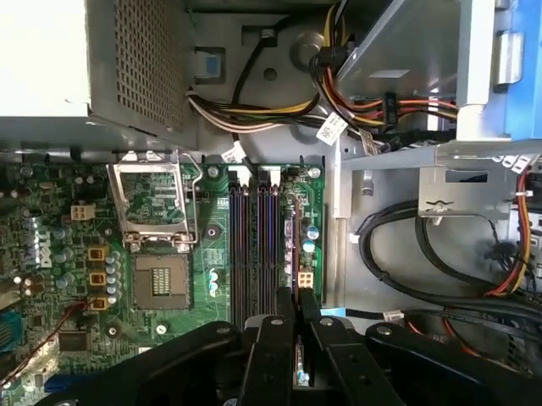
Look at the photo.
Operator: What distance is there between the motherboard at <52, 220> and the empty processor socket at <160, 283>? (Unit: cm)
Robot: 8.9 cm
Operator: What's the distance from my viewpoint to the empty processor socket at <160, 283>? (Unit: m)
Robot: 0.243 m
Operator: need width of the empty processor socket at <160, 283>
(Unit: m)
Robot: 0.038 m
